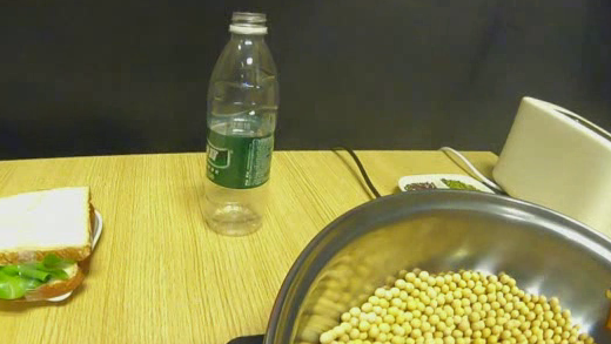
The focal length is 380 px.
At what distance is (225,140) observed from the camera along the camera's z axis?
0.877 feet

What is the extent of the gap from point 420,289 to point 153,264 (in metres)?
0.186

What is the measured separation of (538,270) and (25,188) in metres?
0.472

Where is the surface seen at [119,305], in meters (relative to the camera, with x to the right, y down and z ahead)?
(-0.116, 0.099, 0.205)

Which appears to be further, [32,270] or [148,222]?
[148,222]

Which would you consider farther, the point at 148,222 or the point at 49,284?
the point at 148,222

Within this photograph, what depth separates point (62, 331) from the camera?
0.173 meters

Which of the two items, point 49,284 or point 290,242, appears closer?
point 49,284

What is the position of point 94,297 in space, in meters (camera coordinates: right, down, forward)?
(-0.136, 0.095, 0.206)

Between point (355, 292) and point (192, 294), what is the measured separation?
0.110 metres

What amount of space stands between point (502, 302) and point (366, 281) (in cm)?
10.8

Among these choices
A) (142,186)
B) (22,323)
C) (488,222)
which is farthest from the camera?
(142,186)

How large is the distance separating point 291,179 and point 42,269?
0.275 metres

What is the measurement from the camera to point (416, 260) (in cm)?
22.6

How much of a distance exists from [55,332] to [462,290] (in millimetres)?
262

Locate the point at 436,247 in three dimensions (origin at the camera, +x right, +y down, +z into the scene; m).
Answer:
(0.087, 0.053, 0.231)

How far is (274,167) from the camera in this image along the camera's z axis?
42.9cm

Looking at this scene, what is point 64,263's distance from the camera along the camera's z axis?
0.659 ft

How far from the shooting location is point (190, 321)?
0.684 ft

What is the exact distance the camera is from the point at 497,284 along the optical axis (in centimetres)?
23.2

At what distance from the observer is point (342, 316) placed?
0.191 metres

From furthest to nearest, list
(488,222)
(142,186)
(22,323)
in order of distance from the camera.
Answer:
(142,186), (488,222), (22,323)

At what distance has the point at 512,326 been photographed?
7.77 inches
